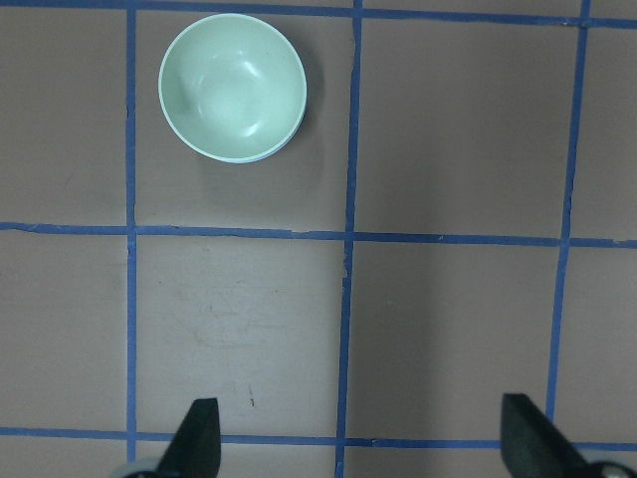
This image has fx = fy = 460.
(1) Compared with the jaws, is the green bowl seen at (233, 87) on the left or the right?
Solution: left
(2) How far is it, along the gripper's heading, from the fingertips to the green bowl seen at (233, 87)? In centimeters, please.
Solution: around 35.1 centimeters
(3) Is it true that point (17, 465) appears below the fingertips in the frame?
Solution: yes
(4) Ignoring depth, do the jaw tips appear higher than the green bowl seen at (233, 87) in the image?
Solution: no
